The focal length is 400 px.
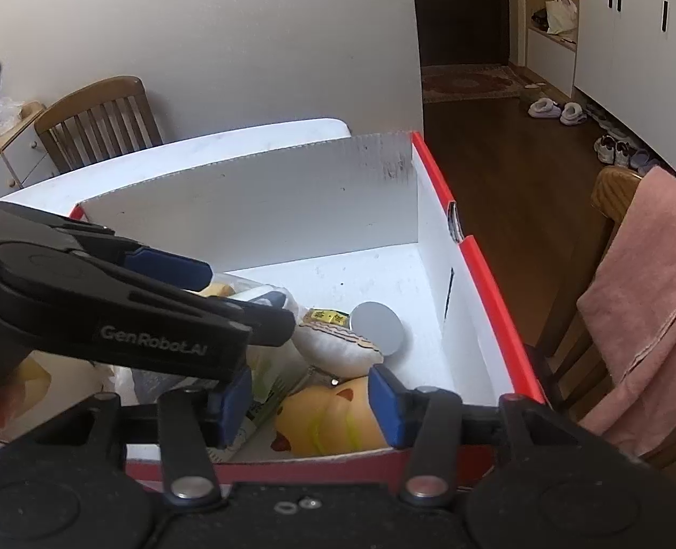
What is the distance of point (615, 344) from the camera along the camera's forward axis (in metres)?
0.37

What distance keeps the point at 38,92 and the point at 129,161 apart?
3.111 feet

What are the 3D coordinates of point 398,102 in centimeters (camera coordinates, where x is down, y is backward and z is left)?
(-57.3, -123.6, -20.8)

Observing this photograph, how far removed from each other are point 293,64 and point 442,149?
98.6 cm

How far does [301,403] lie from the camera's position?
206 millimetres

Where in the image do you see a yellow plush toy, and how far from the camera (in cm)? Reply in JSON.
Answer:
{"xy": [331, 417], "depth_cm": 19.7}

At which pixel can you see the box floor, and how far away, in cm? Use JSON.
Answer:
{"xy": [320, 267], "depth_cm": 33.5}

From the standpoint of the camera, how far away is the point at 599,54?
155.5 cm

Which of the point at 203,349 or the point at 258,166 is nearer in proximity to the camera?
the point at 203,349

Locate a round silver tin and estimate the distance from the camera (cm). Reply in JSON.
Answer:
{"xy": [379, 326], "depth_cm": 26.2}

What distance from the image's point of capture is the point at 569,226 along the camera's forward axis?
138.2 centimetres

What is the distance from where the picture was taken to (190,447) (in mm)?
66

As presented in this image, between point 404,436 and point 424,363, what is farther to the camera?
point 424,363

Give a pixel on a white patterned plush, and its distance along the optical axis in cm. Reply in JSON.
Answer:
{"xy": [341, 342], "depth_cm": 21.3}

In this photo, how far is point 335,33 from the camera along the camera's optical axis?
105.1cm

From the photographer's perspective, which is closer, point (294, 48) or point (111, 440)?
point (111, 440)

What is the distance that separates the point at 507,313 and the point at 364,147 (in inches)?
6.58

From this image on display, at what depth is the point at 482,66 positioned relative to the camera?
8.430 feet

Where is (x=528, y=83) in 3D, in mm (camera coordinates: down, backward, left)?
(-1293, -2274, -1312)

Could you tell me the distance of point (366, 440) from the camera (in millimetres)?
187

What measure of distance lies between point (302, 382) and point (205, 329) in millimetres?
115
